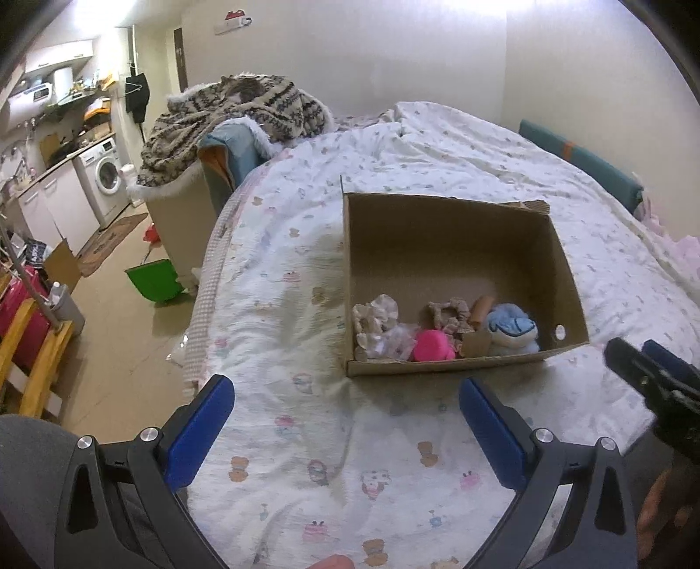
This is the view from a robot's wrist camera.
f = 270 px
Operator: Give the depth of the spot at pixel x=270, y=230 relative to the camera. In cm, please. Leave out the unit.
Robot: 43.8
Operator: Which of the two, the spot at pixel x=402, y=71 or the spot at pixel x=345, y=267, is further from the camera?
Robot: spot at pixel x=402, y=71
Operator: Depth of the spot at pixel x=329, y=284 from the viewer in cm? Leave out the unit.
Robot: 38.0
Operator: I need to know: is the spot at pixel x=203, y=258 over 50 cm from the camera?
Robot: yes
